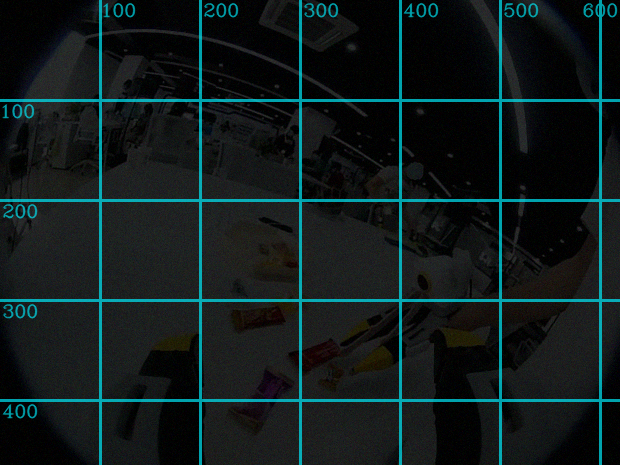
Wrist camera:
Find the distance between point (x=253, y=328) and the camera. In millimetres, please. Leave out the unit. 272
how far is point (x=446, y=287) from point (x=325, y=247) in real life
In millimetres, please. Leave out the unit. 513
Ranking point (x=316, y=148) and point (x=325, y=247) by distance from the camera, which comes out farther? point (x=316, y=148)
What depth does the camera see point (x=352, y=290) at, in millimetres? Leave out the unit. 511
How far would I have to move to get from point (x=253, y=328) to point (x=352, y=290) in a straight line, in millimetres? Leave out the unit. 303
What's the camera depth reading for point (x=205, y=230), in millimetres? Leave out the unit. 455
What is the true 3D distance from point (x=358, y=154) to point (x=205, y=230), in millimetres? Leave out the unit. 5959
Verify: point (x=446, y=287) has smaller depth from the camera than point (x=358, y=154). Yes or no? Yes.
